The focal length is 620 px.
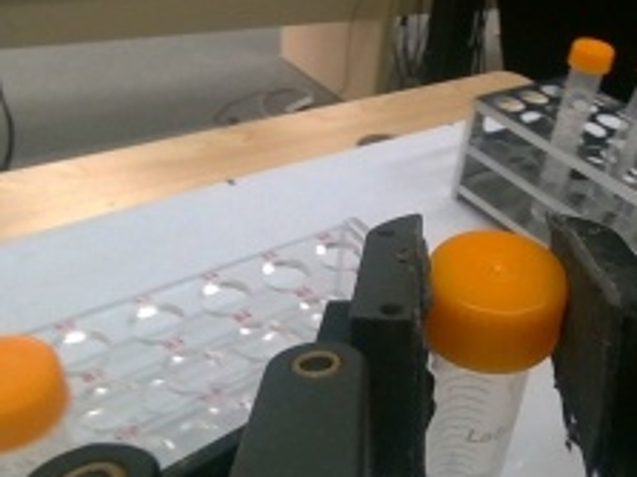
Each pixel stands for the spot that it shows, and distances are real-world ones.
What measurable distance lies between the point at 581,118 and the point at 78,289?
274 mm

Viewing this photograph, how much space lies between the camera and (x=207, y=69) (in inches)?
90.72

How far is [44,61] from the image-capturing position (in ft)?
7.400

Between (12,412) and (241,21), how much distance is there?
5.389 feet

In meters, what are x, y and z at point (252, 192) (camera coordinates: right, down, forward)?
(-0.039, -0.028, 0.403)

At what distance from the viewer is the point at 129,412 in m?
0.182

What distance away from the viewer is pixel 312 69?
2.206 metres

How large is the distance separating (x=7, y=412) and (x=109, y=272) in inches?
8.68

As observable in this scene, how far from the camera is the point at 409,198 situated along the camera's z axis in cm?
41.1

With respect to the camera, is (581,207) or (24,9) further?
(24,9)

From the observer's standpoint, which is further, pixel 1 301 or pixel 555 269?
pixel 1 301

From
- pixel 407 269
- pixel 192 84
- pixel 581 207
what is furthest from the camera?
pixel 192 84

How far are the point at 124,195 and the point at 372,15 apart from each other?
152.6cm

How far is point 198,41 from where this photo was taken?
2513 millimetres

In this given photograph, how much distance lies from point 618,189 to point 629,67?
1.062 meters

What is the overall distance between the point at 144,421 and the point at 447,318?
0.115m

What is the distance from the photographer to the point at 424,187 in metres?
0.423

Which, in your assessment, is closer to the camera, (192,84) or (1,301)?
(1,301)

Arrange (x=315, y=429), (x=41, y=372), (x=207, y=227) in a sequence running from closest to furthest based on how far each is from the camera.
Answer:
(x=315, y=429) → (x=41, y=372) → (x=207, y=227)

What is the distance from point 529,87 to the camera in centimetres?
39.5

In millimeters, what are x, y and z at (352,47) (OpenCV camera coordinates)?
(110, -578, 1903)

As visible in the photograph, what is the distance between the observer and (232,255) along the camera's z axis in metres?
0.353

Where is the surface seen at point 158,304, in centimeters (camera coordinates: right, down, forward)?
(-5.2, 2.2, 21.7)
